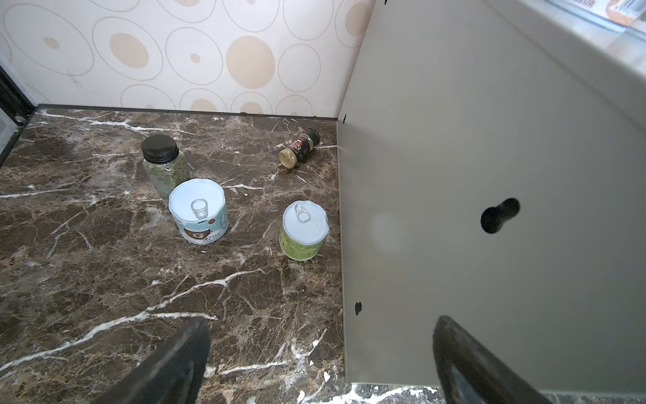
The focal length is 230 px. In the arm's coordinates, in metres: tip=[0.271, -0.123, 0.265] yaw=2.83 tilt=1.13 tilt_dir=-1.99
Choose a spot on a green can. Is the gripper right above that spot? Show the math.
Green can: at (303, 229)
Going straight down, the gripper lands at: (272, 371)
Gap right in the image ≈ 0.024 m
Gap up in the image ≈ 0.164 m
Image right, in the arm's axes = (cos(yaw), sin(yaw)) = (cos(2.83), sin(2.83)) = (-0.952, 0.307)
Image up, in the arm's axes = (-sin(yaw), cos(yaw)) = (-0.307, -0.952)
Move = gap right · image right + gap up · image up = 0.024 · (-0.952, 0.307) + 0.164 · (-0.307, -0.952) = (-0.073, -0.149) m
New position = tip + move = (0.271, -0.123) + (-0.073, -0.149) = (0.198, -0.272) m
Distance to move = √((-0.073)² + (-0.149)²) = 0.166 m
Lined up (within 0.02 m)? 0.166 ≥ 0.02, so no
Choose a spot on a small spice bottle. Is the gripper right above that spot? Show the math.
Small spice bottle: at (164, 160)
Going straight down, the gripper lands at: (272, 371)
Gap right in the image ≈ -0.182 m
Gap up in the image ≈ 0.218 m
Image right, in the arm's axes = (cos(yaw), sin(yaw)) = (cos(2.83), sin(2.83)) = (-0.952, 0.307)
Image up, in the arm's axes = (-sin(yaw), cos(yaw)) = (-0.307, -0.952)
Move = gap right · image right + gap up · image up = -0.182 · (-0.952, 0.307) + 0.218 · (-0.307, -0.952) = (0.106, -0.263) m
New position = tip + move = (0.271, -0.123) + (0.106, -0.263) = (0.377, -0.386) m
Distance to move = √(0.106² + (-0.263)²) = 0.284 m
Lined up (within 0.02 m)? 0.284 ≥ 0.02, so no
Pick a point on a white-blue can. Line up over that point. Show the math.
White-blue can: at (196, 199)
Going straight down, the gripper lands at: (272, 371)
Gap right in the image ≈ -0.139 m
Gap up in the image ≈ 0.190 m
Image right, in the arm's axes = (cos(yaw), sin(yaw)) = (cos(2.83), sin(2.83)) = (-0.952, 0.307)
Image up, in the arm's axes = (-sin(yaw), cos(yaw)) = (-0.307, -0.952)
Move = gap right · image right + gap up · image up = -0.139 · (-0.952, 0.307) + 0.190 · (-0.307, -0.952) = (0.074, -0.224) m
New position = tip + move = (0.271, -0.123) + (0.074, -0.224) = (0.345, -0.347) m
Distance to move = √(0.074² + (-0.224)²) = 0.236 m
Already lined up (within 0.02 m)? 0.236 ≥ 0.02, so no
